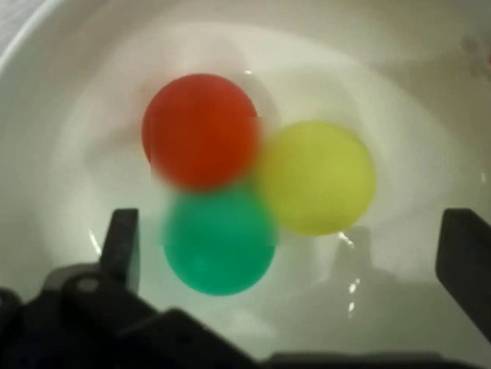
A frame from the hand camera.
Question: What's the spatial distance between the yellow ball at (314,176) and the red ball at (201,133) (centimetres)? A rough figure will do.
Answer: 4 cm

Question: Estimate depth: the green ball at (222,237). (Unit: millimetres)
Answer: 202 mm

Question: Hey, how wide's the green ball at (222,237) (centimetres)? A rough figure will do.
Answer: 4 cm

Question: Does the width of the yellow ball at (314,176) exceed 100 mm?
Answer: no

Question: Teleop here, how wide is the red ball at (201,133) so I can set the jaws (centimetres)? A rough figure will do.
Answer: 4 cm

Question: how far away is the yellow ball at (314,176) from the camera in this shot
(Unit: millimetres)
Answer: 197 mm

